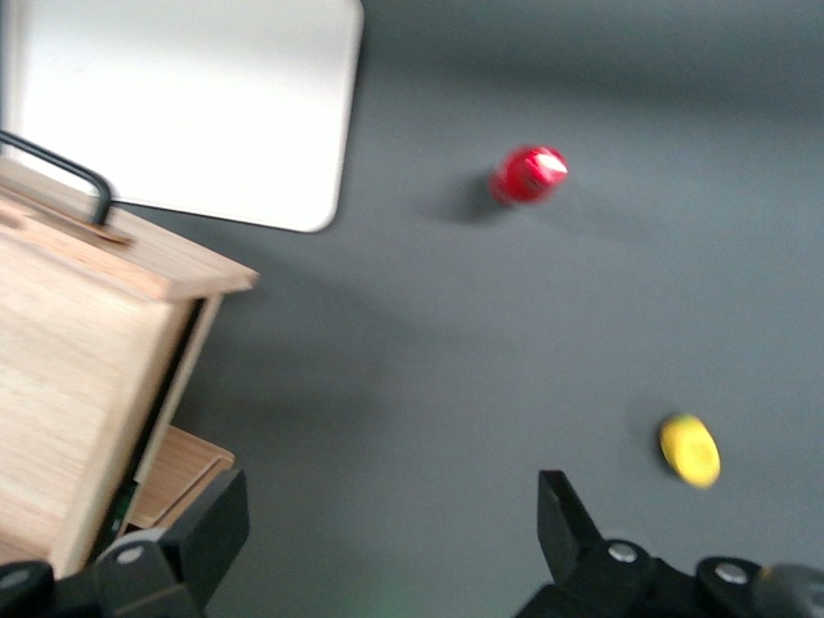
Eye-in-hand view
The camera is 58.7 centimeters above the work surface.
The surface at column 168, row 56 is 0.0 centimeters above the work surface.
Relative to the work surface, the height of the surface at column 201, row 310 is 22.0 centimeters.
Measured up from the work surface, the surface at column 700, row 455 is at 3.7 centimeters.
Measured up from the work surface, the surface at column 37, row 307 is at 20.6 centimeters.
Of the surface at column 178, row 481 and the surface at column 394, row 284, the surface at column 178, row 481 is higher.
